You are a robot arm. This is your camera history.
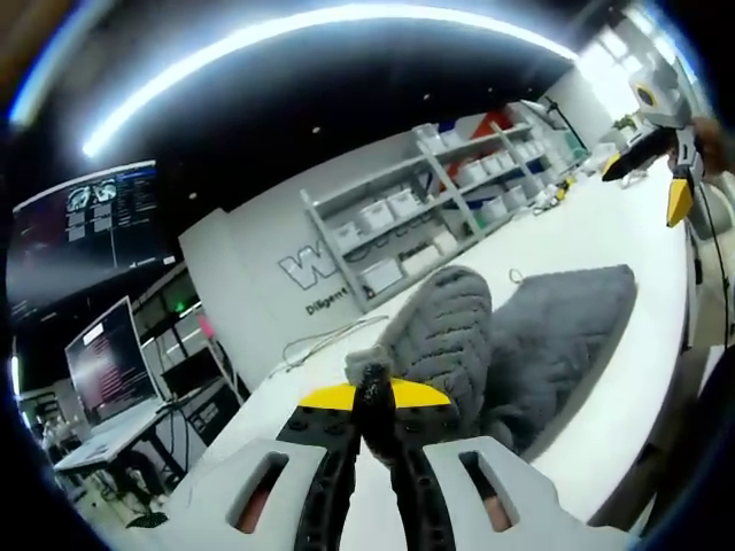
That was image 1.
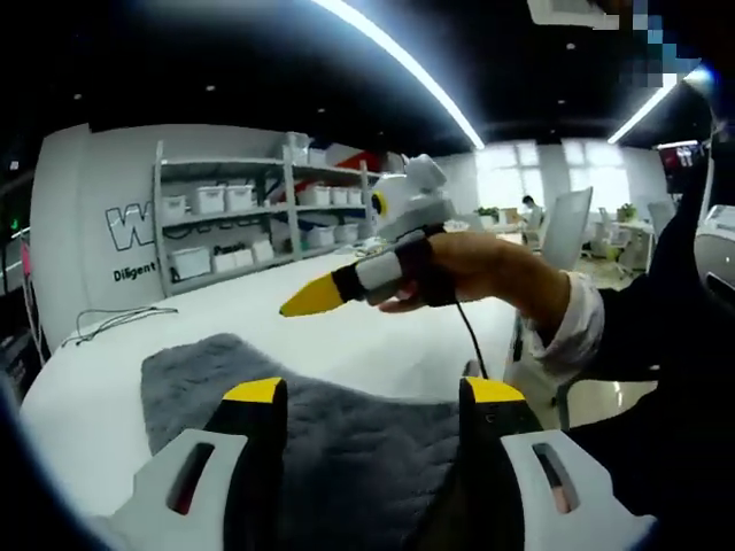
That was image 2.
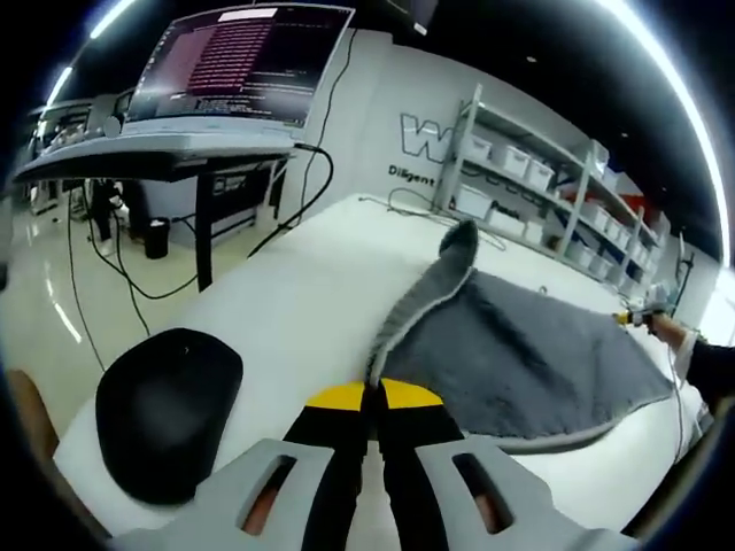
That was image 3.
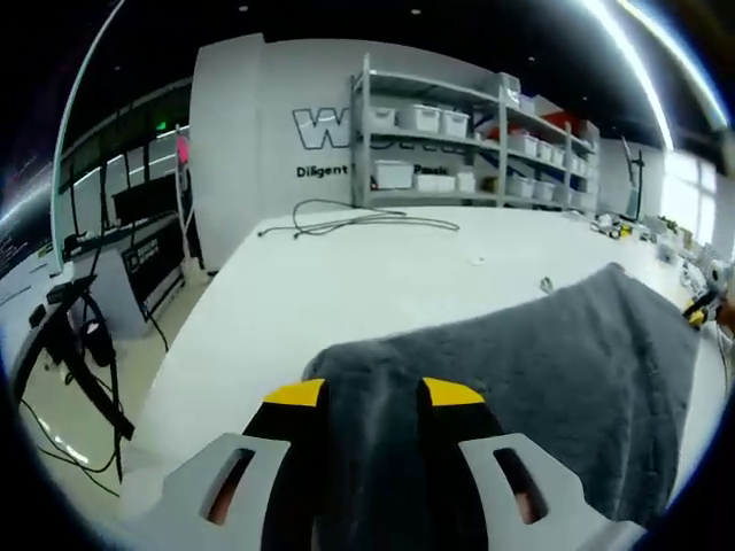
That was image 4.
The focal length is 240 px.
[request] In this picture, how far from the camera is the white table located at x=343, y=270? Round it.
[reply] 0.4 m.
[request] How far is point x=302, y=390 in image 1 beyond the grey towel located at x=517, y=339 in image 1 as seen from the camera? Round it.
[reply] 0.3 m.
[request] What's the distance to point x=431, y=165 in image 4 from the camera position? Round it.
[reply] 2.6 m.
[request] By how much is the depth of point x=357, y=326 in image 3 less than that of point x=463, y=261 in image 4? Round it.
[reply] 0.2 m.
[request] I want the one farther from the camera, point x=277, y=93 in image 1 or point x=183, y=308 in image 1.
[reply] Point x=183, y=308 in image 1.
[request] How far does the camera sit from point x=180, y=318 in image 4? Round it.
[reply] 1.5 m.
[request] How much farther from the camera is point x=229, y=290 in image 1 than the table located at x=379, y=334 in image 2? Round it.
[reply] 2.1 m.
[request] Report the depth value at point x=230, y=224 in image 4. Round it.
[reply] 2.2 m.
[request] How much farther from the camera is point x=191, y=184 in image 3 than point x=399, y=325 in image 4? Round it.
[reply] 1.2 m.
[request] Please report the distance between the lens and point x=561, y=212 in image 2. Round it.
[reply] 0.9 m.
